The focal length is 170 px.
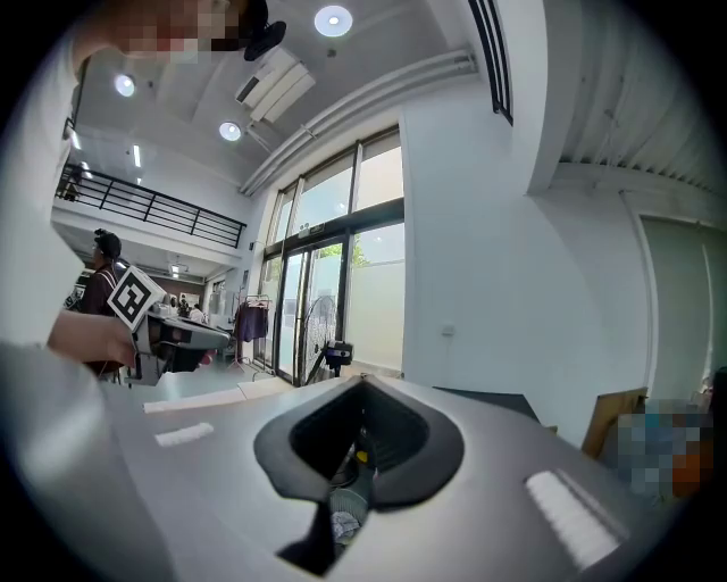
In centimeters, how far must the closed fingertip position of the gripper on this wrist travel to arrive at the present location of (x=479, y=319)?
138.5

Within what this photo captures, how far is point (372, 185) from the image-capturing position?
2.341m

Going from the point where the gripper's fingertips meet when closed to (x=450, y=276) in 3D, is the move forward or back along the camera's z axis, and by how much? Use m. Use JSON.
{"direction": "forward", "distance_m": 1.210}

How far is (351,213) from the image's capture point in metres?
2.343

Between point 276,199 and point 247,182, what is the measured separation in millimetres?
1131

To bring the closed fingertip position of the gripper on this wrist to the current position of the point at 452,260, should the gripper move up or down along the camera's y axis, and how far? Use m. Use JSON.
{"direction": "up", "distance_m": 0.316}

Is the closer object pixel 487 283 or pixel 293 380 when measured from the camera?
pixel 487 283

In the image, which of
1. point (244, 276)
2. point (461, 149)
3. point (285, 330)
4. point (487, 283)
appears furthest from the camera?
point (244, 276)

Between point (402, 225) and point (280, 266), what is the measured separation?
2463 mm

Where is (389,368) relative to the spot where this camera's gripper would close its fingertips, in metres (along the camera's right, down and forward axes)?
(0.302, 0.782, 1.682)

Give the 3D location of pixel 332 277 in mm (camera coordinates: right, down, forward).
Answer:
(-435, -215, 2480)

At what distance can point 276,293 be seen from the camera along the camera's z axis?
317.2 centimetres

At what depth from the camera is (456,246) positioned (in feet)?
4.314

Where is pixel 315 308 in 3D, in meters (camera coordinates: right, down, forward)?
(-0.710, 0.241, 2.556)

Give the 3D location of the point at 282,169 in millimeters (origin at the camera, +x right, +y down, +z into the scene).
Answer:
(-1958, -3016, 3491)

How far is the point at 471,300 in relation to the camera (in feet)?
3.944

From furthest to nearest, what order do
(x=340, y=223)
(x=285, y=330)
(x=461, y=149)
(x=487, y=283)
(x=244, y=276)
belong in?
(x=244, y=276)
(x=285, y=330)
(x=340, y=223)
(x=461, y=149)
(x=487, y=283)

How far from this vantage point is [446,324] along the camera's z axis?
4.206 ft

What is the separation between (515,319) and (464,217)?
0.925 meters

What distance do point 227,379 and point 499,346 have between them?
3635 mm

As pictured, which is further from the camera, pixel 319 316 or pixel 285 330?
pixel 285 330

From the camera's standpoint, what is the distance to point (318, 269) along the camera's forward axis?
8.767 ft

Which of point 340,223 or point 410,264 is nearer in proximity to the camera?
point 410,264

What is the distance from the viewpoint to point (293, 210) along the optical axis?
3.371 metres

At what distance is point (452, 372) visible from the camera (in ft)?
3.920

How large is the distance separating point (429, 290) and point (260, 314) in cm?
303.2

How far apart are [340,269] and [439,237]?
4.495ft
